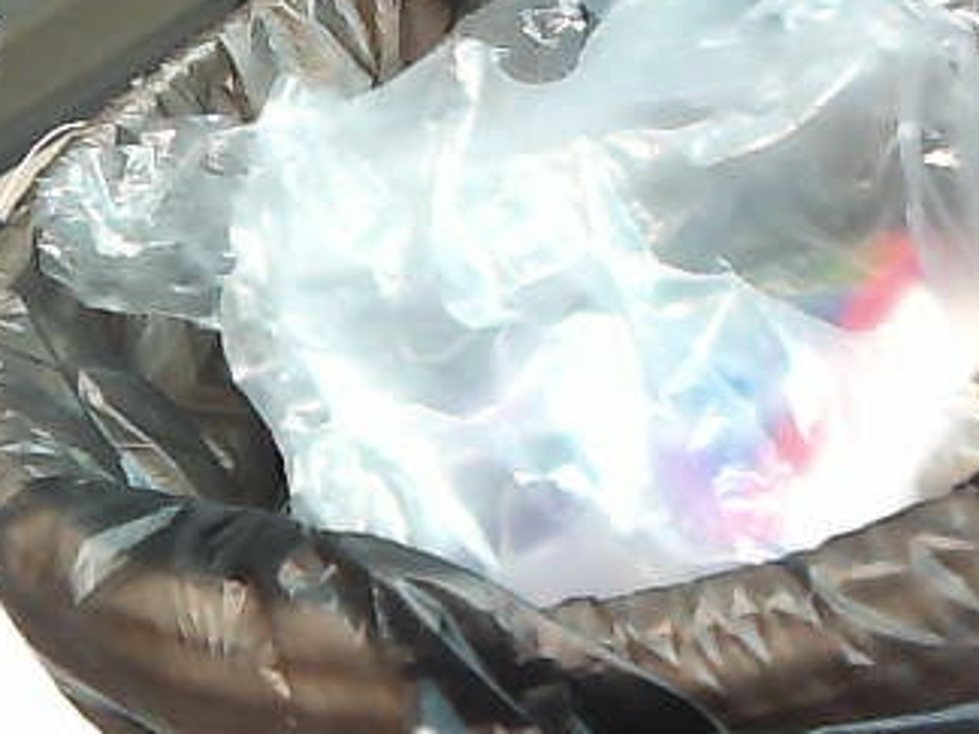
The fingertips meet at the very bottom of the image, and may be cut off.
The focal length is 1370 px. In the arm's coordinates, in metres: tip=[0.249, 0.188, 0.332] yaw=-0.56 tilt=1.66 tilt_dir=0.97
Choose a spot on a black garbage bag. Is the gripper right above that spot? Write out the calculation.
Black garbage bag: at (974, 699)
Spot straight below the gripper: below the image
Offset right in the image ≈ 0.059 m
Offset up in the image ≈ 0.034 m
Image right, in the arm's axes = (cos(yaw), sin(yaw)) = (cos(-0.56), sin(-0.56)) = (0.847, -0.531)
Image up, in the arm's axes = (-sin(yaw), cos(yaw)) = (0.531, 0.847)
Move = offset right · image right + offset up · image up = 0.059 · (0.847, -0.531) + 0.034 · (0.531, 0.847) = (0.068, -0.003) m
New position = tip + move = (0.249, 0.188) + (0.068, -0.003) = (0.317, 0.185) m
Distance to move = √(0.068² + (-0.003)²) = 0.068 m
Lined up (within 0.02 m)? 0.068 ≥ 0.02, so no
